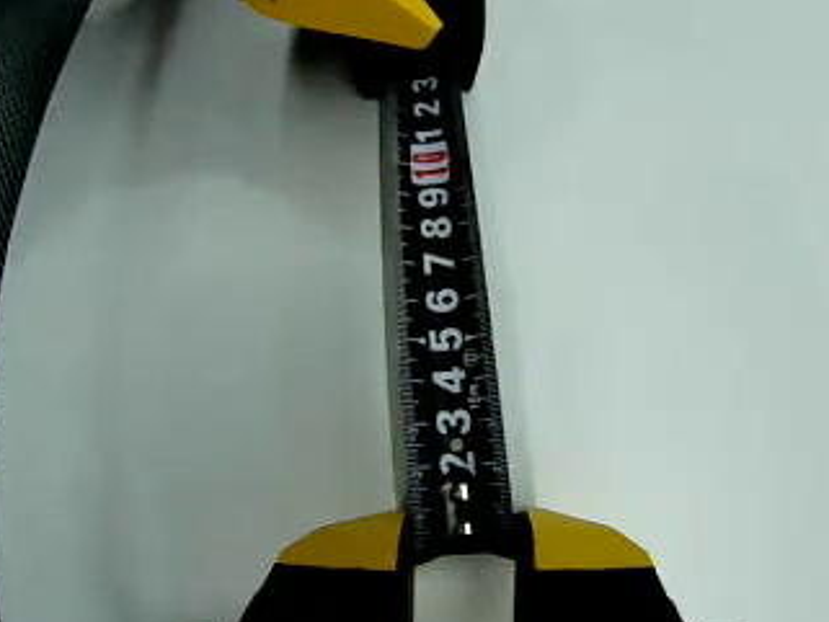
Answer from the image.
The true width of the tape measure is 2.2 centimeters.
As far as I can tell, the tape measure is 11.8 centimeters from the camera.
